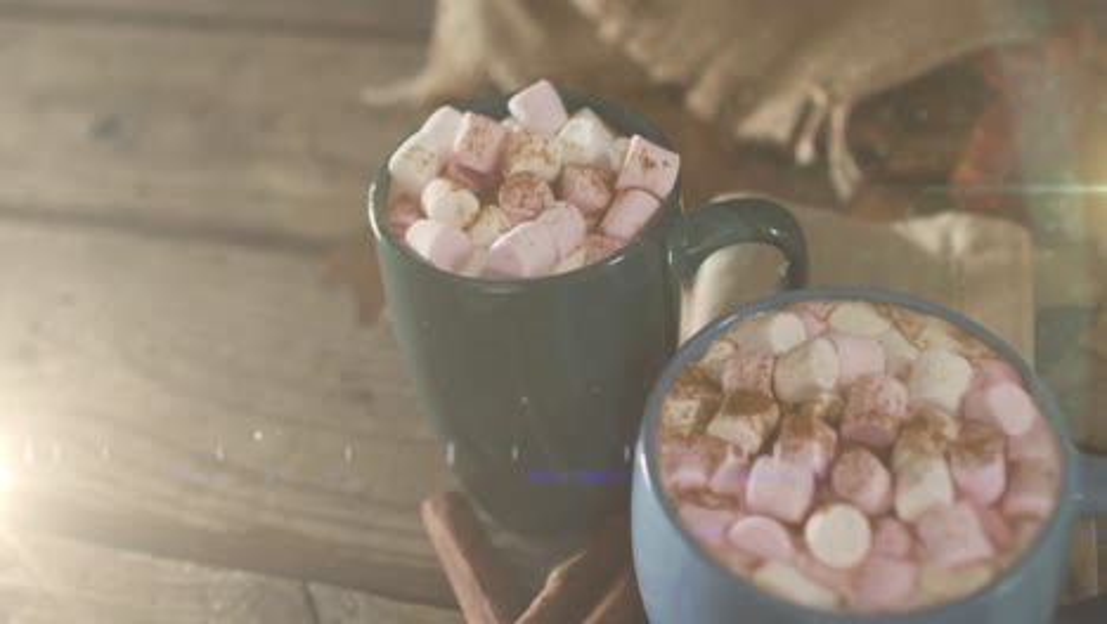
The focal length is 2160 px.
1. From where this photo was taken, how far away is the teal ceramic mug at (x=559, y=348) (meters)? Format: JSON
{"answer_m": 0.577}
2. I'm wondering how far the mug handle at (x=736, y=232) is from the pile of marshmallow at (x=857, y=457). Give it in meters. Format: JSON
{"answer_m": 0.091}
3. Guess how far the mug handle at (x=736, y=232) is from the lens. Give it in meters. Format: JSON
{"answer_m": 0.587}
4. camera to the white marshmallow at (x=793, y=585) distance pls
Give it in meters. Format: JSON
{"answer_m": 0.503}
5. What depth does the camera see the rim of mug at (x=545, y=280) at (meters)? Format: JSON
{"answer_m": 0.561}
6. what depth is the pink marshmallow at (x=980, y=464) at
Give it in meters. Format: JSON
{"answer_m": 0.514}
